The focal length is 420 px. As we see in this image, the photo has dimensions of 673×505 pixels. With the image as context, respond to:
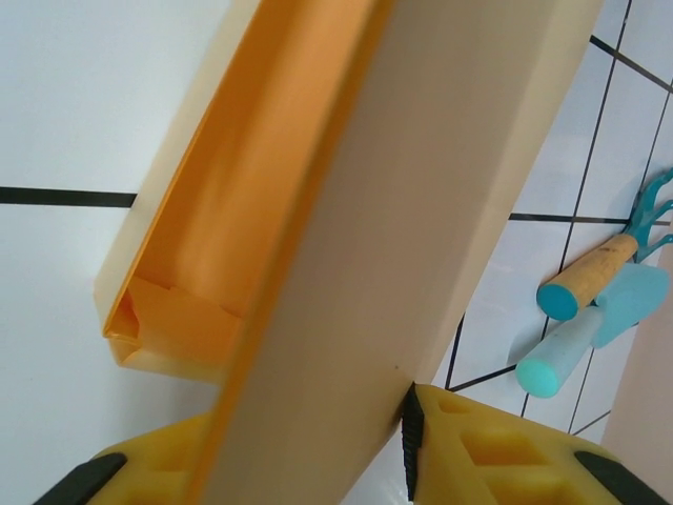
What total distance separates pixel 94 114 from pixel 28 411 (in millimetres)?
80

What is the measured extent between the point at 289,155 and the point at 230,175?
0.066 feet

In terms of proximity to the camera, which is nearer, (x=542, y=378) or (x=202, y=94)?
(x=202, y=94)

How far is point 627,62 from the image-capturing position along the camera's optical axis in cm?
25.6

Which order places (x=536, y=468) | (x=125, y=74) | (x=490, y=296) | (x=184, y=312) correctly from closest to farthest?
(x=536, y=468) < (x=125, y=74) < (x=184, y=312) < (x=490, y=296)

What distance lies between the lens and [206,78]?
114mm

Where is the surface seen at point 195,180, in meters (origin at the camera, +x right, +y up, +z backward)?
(-0.041, 0.022, -0.120)

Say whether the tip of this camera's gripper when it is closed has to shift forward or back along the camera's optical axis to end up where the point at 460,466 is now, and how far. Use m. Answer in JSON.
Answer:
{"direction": "back", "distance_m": 0.034}

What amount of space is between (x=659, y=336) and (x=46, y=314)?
517mm

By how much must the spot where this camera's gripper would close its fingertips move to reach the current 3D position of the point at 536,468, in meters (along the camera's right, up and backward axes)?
(0.026, 0.005, 0.036)

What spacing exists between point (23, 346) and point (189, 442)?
0.07 m

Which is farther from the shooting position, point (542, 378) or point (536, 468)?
point (542, 378)

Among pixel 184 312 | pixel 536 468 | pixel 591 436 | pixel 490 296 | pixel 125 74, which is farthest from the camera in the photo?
pixel 591 436

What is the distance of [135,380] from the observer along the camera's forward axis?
125 millimetres

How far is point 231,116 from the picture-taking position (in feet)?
0.40

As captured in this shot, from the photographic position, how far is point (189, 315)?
0.12 metres

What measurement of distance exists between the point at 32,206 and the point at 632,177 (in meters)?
0.36

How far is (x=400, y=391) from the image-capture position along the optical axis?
84 millimetres

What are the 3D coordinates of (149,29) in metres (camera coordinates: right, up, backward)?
(-0.047, 0.057, -0.103)

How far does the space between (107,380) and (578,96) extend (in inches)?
10.42

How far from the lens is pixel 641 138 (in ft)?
0.98

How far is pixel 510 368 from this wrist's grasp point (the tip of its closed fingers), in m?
0.21

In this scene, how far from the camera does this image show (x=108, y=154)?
0.343ft

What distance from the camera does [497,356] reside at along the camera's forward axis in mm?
254

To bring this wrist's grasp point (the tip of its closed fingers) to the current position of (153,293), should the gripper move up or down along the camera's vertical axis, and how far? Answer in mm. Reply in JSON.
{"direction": "up", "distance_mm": 24}

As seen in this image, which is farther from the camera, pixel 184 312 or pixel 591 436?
pixel 591 436

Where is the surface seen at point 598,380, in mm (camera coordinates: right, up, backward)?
(244, -114, -382)
